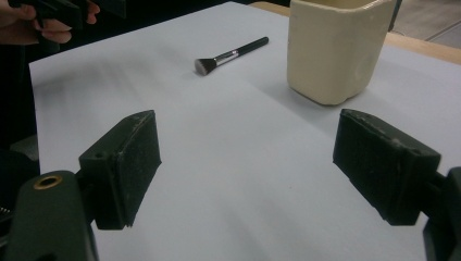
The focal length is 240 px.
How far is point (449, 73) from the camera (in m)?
0.30
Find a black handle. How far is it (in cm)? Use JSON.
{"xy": [254, 45], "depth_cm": 40.9}
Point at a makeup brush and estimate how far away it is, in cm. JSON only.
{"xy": [207, 64], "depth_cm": 36.2}
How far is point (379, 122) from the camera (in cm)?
8.6
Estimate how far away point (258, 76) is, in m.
0.34
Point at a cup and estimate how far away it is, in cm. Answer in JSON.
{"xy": [338, 27], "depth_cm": 21.3}
